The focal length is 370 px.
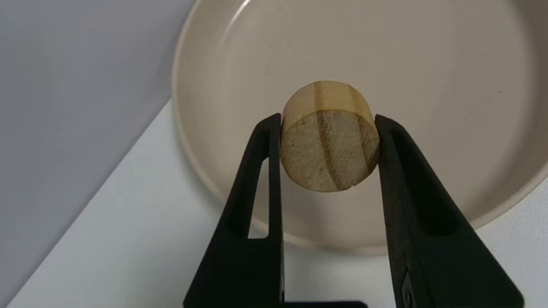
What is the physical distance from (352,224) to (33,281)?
20.5cm

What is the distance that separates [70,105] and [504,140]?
231 mm

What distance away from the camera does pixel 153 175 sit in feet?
0.781

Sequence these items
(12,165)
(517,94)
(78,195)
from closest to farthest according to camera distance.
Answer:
1. (517,94)
2. (12,165)
3. (78,195)

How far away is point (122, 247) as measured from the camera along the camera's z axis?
0.230 m

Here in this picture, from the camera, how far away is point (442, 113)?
0.187m

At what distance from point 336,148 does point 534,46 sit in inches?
5.66

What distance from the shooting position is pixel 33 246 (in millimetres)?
248

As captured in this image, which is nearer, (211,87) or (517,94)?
(517,94)

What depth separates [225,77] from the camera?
0.235m

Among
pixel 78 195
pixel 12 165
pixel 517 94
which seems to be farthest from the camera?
pixel 78 195

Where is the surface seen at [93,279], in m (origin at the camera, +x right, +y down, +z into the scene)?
(-0.108, 0.075, 0.231)

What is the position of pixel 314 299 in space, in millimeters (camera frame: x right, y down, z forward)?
(21, 73, 187)

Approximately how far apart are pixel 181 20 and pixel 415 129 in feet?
0.517

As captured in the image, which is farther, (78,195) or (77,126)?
(78,195)

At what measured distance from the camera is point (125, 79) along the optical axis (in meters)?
0.226

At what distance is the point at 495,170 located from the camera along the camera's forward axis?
0.171 meters

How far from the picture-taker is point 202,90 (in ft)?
0.745

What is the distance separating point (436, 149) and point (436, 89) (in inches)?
1.35

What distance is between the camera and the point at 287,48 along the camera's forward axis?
22.9cm

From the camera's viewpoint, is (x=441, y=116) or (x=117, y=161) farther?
(x=117, y=161)

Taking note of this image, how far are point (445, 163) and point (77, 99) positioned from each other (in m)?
0.203

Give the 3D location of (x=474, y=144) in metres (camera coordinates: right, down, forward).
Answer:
(0.101, -0.005, 0.178)
